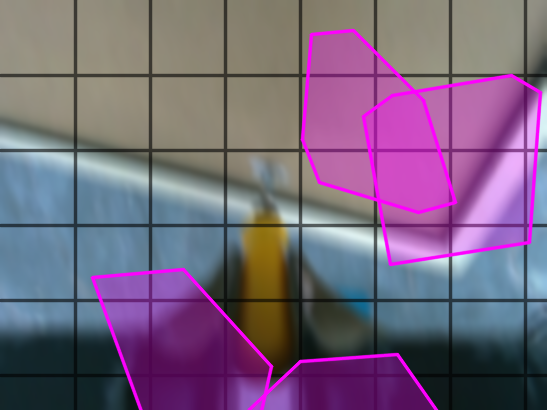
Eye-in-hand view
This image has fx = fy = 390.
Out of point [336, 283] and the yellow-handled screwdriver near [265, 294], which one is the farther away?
Point [336, 283].

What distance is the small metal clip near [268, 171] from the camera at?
21.9 centimetres.

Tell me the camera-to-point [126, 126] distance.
22.5 centimetres.

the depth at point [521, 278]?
24.3 centimetres.

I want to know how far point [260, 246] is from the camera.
14.1 centimetres.

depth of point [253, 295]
11.5 centimetres.

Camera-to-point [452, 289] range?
26.0 centimetres.

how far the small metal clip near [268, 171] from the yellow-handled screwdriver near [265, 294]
11.3 centimetres.

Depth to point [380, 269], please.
26.2 centimetres.

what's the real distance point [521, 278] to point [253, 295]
20.8 centimetres.

